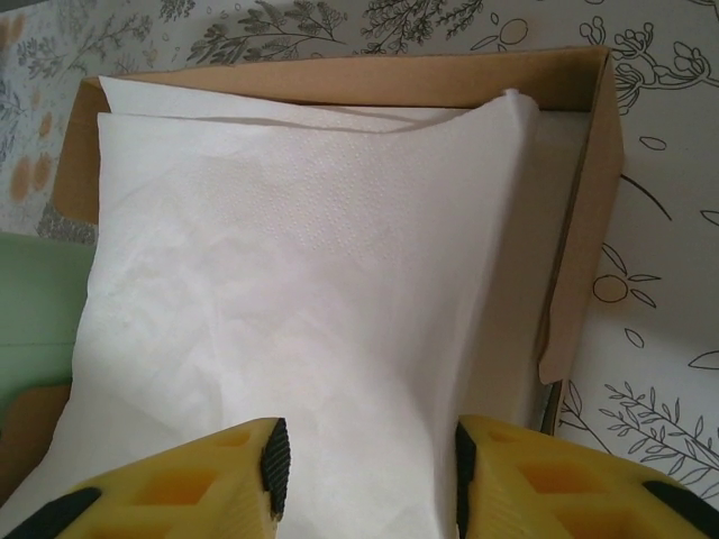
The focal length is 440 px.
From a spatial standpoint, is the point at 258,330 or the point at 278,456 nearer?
the point at 278,456

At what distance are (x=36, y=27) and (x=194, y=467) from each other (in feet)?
1.54

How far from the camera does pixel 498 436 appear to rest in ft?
0.26

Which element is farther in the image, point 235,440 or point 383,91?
point 383,91

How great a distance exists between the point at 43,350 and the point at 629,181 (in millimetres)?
247

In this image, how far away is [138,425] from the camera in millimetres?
166

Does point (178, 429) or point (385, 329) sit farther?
point (178, 429)

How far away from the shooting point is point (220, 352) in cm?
14.5

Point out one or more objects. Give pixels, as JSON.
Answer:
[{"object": "cardboard tray", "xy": [584, 202]}]

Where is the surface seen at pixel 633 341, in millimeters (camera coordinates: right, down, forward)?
(73, 20, 118)

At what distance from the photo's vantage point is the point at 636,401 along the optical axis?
0.12 metres

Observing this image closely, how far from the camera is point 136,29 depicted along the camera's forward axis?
0.28 m

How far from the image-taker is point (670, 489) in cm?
6.1

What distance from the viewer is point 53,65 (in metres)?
0.35

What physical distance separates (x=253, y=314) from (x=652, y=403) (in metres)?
0.12

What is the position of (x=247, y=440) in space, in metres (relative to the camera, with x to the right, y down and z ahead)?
(-0.021, 0.031, 0.078)

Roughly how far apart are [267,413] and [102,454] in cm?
9.6

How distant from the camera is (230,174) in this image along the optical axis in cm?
14.9
